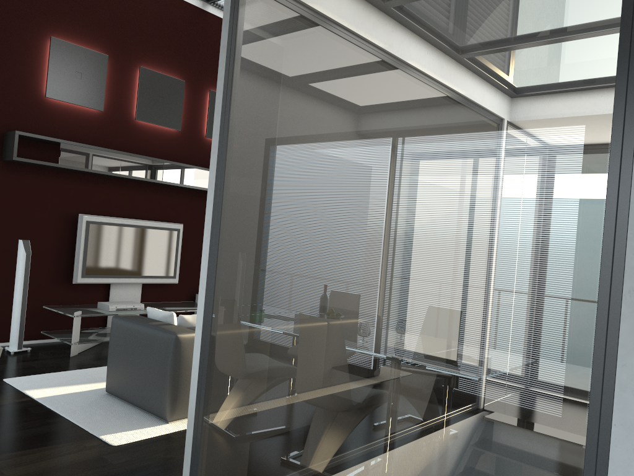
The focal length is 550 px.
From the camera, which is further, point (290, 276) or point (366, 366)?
point (290, 276)

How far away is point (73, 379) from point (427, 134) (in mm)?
4236

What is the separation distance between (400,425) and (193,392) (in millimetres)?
1142

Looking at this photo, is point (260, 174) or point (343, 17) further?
point (260, 174)

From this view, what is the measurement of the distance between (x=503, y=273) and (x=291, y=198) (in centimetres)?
94

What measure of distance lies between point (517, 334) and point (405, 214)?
21.4 inches

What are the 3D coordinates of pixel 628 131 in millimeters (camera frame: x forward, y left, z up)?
(1473, -836, 287)

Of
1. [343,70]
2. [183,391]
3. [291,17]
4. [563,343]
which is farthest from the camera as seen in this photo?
[183,391]

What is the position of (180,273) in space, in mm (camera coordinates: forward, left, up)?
(7628, 1897, -486)

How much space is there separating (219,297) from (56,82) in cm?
482

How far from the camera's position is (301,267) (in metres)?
2.22

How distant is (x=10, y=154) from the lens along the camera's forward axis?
18.7ft

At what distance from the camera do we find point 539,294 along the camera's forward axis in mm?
1603

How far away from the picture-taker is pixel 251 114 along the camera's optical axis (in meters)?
2.47

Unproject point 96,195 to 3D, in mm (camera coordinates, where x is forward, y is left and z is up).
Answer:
(6641, 2670, 513)

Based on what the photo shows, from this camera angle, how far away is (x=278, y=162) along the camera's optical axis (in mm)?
2337

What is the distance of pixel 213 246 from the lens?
2.58m

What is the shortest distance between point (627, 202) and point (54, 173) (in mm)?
6156

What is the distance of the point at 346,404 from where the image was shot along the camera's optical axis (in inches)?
79.9

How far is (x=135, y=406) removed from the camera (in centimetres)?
425

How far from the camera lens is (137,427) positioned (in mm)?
3834

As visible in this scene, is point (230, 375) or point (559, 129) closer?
point (559, 129)

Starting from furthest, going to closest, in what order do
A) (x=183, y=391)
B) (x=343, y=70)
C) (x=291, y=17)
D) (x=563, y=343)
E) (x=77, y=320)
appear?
(x=77, y=320) > (x=183, y=391) > (x=291, y=17) > (x=343, y=70) > (x=563, y=343)
